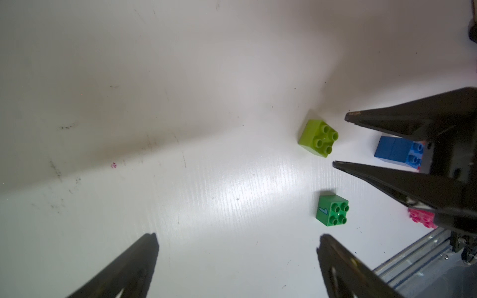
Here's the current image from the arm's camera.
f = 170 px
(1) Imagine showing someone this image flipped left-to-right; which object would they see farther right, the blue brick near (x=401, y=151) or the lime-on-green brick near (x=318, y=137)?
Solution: the lime-on-green brick
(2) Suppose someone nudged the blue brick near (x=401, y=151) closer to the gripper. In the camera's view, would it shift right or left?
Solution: left
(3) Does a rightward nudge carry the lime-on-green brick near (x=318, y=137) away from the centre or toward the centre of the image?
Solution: away from the centre
